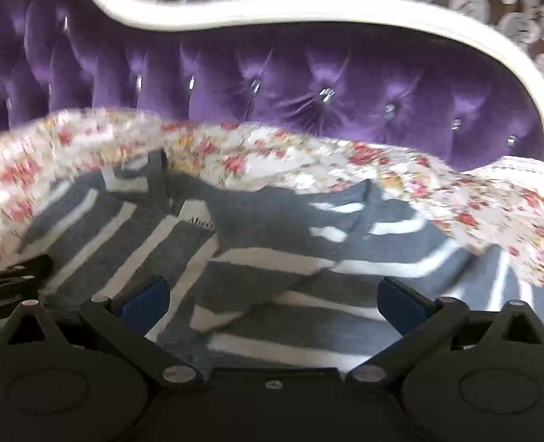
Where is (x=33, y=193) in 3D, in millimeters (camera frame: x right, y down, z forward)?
(-236, -24, 253)

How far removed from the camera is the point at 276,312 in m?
0.18

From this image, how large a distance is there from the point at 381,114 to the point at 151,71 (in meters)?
0.32

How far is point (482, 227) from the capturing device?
26.0 cm

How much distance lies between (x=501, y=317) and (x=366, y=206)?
19.2 cm

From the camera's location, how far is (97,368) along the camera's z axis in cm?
5.4

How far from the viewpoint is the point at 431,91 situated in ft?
1.09

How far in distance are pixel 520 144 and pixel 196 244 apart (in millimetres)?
426

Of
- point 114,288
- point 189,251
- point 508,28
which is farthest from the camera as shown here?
point 508,28

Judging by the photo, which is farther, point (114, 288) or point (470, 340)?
point (114, 288)

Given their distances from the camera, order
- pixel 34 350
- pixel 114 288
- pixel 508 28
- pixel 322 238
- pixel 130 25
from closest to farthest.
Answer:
pixel 34 350
pixel 114 288
pixel 322 238
pixel 508 28
pixel 130 25

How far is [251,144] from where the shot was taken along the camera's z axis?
0.35 meters

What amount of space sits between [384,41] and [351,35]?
0.04 meters

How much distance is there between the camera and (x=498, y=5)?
278mm

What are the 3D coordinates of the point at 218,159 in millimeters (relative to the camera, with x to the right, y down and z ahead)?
(-51, -58, 300)

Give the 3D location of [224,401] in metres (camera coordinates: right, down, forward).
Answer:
(-0.009, 0.033, 0.051)

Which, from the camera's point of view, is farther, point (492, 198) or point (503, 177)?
point (503, 177)

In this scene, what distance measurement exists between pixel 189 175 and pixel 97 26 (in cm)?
34.5

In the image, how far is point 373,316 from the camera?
0.17 m

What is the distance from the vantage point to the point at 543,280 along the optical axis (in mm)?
205

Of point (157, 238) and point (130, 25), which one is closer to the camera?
point (157, 238)

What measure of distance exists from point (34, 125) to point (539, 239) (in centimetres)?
67.4

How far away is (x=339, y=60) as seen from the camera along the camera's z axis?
1.118 ft
